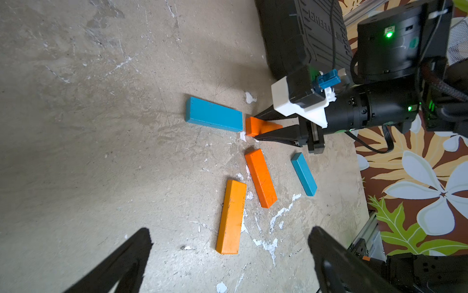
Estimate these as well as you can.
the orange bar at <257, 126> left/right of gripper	Right.
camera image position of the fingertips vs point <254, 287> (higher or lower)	Higher.
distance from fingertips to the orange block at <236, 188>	140 mm.
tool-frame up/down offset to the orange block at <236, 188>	Down: 71 mm.
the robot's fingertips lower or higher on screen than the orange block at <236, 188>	Lower.
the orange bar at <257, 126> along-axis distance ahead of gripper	203 mm.
